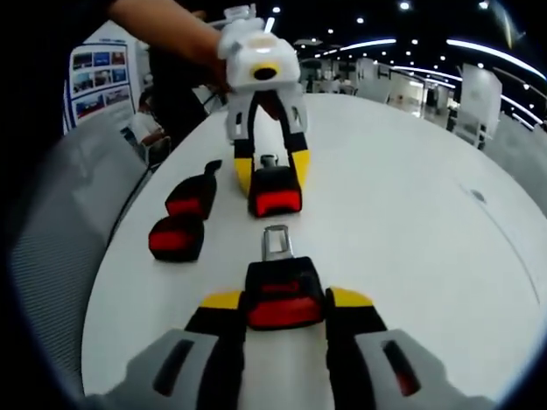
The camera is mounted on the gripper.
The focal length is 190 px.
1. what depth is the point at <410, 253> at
14 cm
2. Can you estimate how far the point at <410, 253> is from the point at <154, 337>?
24 cm
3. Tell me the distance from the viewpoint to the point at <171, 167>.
34 cm
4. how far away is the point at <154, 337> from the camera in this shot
9 cm
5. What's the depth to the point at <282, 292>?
10 cm
